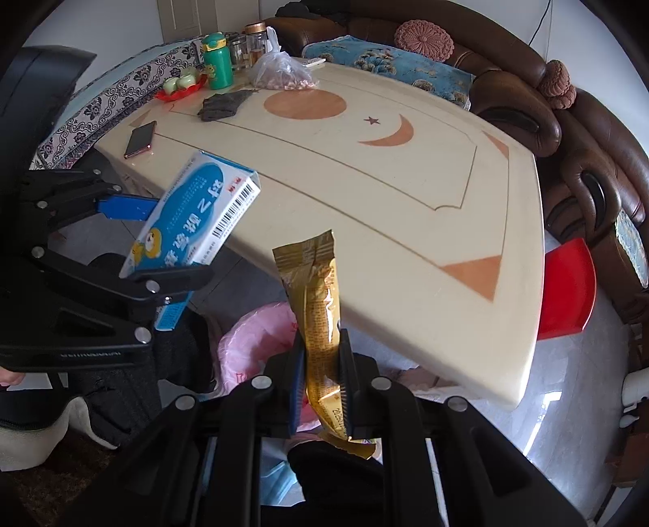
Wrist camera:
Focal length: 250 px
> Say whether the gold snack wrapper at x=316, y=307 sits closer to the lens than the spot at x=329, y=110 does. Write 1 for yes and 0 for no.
1
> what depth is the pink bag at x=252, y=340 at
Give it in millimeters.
approximately 540 mm
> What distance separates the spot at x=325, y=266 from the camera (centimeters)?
approximately 10.2 cm
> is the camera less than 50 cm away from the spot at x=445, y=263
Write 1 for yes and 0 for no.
1
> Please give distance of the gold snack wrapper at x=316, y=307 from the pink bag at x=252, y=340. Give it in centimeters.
approximately 48.6 cm
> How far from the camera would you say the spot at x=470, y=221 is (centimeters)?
approximately 36.8 cm
